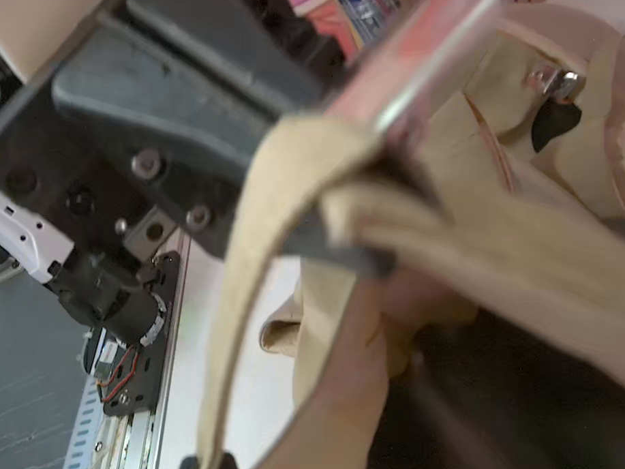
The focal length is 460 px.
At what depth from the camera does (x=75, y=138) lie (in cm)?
11.1

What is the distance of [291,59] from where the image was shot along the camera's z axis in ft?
0.283

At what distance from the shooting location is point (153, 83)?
0.300ft

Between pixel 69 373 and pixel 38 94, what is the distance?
1.753 ft

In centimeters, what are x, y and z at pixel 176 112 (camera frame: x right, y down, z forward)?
(-2.7, -2.3, 8.7)

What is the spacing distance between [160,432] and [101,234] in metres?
0.361

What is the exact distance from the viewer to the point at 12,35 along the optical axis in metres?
0.097

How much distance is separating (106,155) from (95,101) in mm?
29

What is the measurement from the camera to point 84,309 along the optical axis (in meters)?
0.448

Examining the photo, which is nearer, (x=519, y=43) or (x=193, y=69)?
(x=193, y=69)

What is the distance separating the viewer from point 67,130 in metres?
0.108

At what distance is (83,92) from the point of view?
0.095 meters

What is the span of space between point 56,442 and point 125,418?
9.9cm

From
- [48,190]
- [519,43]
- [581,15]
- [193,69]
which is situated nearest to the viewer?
[193,69]

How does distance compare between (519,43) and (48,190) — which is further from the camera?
(519,43)

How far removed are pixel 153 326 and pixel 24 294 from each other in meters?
0.355

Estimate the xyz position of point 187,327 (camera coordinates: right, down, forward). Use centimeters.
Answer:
(-14.4, 9.8, 50.3)

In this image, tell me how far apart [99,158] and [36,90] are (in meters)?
0.024

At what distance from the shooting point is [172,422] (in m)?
0.435

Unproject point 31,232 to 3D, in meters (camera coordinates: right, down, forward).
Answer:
(-0.258, -0.001, 0.377)

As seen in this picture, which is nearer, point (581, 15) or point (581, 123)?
point (581, 123)

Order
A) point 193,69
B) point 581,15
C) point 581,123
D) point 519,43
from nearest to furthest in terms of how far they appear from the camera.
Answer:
point 193,69, point 581,123, point 519,43, point 581,15

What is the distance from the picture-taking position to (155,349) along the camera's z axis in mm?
491
